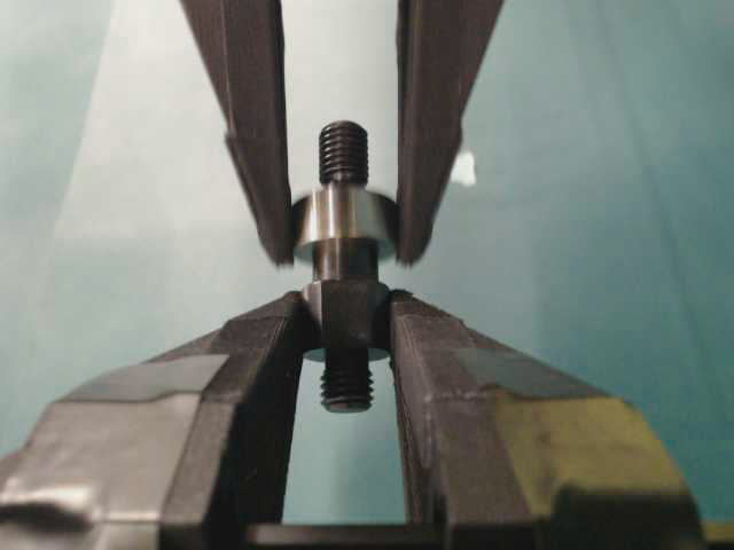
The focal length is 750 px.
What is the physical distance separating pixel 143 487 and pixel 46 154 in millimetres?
277

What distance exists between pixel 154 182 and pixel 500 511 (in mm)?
254

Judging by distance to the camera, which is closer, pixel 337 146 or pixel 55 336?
pixel 337 146

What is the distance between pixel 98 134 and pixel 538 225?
0.607 feet

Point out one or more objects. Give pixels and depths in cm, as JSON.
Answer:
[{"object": "washer", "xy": [344, 224], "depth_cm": 15.8}, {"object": "shaft", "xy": [345, 304], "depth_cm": 15.4}]

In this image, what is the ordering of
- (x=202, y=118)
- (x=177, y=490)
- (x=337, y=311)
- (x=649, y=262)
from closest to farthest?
1. (x=177, y=490)
2. (x=337, y=311)
3. (x=649, y=262)
4. (x=202, y=118)

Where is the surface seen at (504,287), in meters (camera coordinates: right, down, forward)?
(0.047, 0.000, 0.248)

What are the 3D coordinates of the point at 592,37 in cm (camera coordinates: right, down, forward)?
(8.5, -9.1, 27.4)

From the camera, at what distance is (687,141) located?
248 millimetres

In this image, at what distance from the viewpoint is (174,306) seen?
269 millimetres

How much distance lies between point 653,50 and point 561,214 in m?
0.071

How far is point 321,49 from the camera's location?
0.307m

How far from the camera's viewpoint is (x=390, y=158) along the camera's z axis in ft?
0.901

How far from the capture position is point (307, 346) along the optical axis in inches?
6.09

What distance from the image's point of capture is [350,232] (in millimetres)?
158

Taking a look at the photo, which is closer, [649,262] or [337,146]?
[337,146]

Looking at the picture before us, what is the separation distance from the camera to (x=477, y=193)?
261 millimetres

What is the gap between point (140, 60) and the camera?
330 millimetres
